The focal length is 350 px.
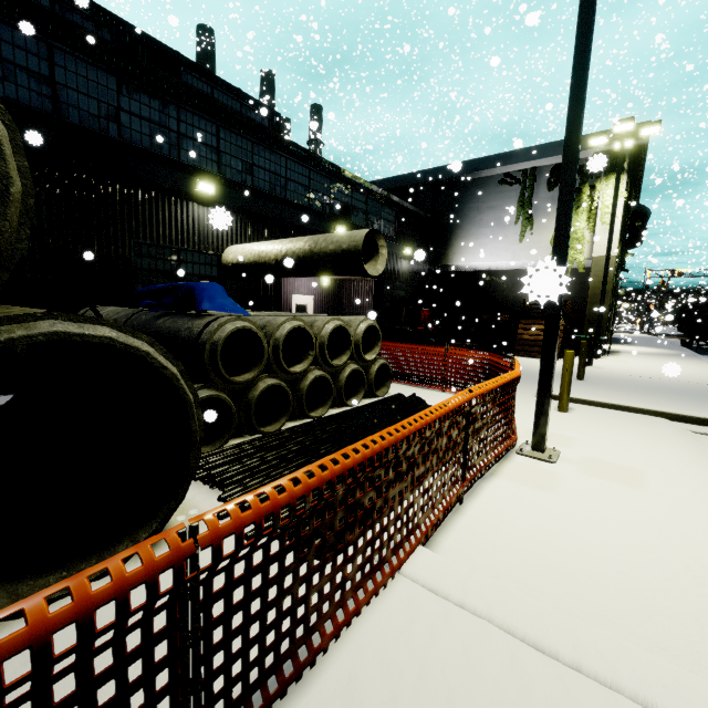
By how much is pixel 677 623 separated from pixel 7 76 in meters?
12.5

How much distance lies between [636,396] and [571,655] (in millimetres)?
8962

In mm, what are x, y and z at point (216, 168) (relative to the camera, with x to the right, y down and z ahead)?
(-4140, -5570, 10641)

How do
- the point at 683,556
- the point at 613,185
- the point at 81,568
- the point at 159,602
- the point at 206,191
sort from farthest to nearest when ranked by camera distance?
the point at 613,185 → the point at 206,191 → the point at 683,556 → the point at 81,568 → the point at 159,602

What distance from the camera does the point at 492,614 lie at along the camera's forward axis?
221 centimetres

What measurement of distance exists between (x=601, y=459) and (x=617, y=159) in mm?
16258

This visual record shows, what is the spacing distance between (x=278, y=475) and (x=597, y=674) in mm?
3139

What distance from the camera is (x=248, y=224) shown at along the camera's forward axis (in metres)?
11.6

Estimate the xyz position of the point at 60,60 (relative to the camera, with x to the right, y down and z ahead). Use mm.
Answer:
(-6300, -6300, 7594)

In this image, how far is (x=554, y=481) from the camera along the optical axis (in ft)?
14.4

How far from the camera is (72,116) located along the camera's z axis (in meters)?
7.86

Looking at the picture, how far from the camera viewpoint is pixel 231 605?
1469 mm

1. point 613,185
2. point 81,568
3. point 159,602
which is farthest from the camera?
point 613,185

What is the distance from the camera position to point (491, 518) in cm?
355

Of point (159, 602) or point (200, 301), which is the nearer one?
point (159, 602)

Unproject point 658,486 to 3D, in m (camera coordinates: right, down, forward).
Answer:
(3.75, 1.63, 4.36)

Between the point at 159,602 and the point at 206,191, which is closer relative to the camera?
the point at 159,602

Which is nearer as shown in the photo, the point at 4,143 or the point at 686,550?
the point at 4,143

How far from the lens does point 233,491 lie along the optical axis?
3.74 meters

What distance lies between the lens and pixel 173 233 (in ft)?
31.8

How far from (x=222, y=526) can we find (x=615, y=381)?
1276 centimetres

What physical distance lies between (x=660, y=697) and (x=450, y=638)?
101 cm

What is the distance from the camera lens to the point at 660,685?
181 centimetres
